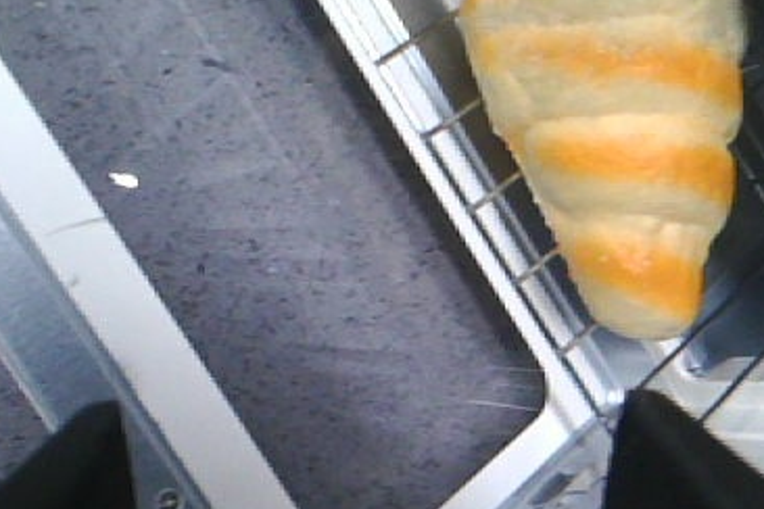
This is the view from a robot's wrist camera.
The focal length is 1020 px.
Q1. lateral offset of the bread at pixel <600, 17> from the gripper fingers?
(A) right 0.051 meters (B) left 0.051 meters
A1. A

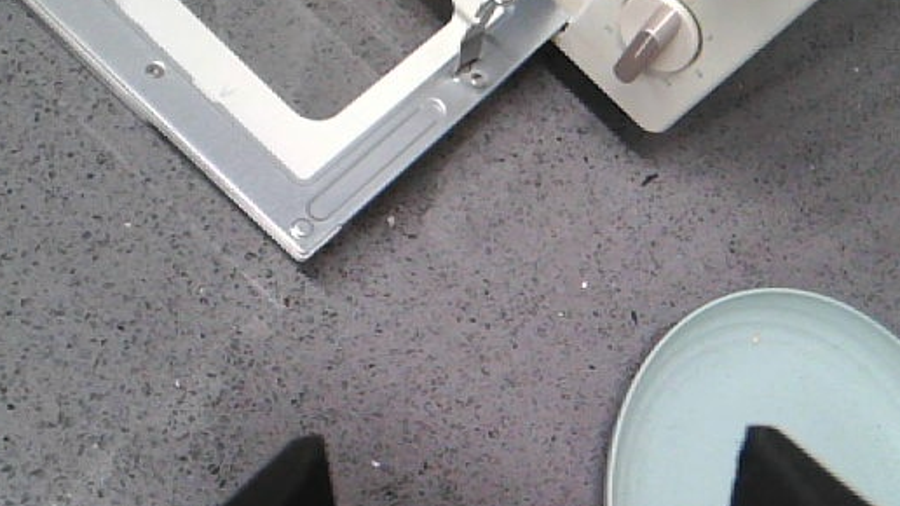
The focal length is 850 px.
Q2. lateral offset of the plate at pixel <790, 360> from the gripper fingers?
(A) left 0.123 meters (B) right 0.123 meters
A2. B

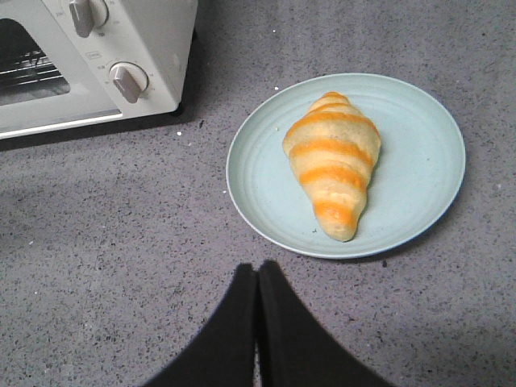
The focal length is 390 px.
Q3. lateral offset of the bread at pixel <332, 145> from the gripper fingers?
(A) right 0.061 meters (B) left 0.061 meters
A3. A

